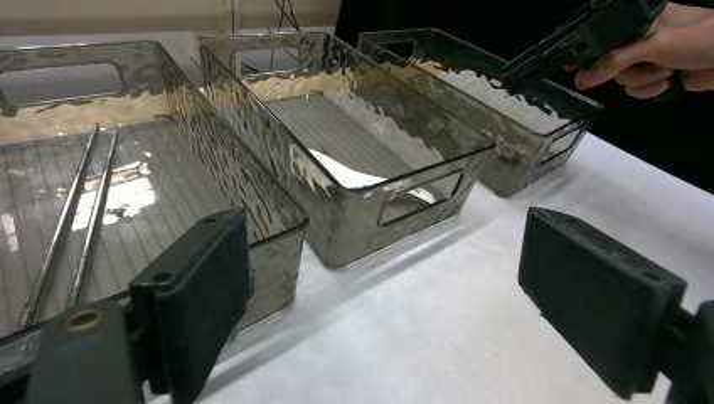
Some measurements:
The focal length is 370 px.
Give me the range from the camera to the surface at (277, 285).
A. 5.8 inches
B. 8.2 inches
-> B
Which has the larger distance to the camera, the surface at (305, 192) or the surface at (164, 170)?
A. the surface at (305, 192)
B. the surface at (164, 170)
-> B
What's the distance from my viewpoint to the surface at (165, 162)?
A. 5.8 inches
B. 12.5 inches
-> B
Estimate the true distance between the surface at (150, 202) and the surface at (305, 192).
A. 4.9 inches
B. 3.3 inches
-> A
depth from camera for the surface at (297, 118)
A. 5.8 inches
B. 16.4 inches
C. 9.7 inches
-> B
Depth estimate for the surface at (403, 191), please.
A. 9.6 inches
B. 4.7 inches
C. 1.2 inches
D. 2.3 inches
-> A
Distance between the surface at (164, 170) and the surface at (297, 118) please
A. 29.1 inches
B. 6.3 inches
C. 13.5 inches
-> B
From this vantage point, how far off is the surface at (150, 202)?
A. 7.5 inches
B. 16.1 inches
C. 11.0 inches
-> C
